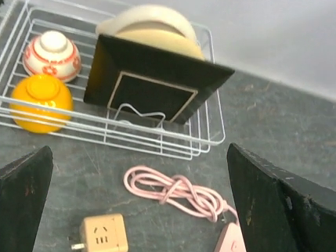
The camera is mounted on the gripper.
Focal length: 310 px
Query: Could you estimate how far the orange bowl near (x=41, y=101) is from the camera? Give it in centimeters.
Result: It's 48.1 cm away.
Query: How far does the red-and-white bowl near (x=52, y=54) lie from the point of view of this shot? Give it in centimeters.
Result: 54.3 cm, roughly.
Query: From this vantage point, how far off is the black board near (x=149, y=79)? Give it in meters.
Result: Estimated at 0.453 m.
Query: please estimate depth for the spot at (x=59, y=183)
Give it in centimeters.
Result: The camera is 49.7 cm from the spot at (x=59, y=183).
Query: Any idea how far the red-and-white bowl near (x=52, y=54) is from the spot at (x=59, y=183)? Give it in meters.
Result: Roughly 0.234 m in a straight line.
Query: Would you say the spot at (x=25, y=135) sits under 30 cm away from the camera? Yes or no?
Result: No.
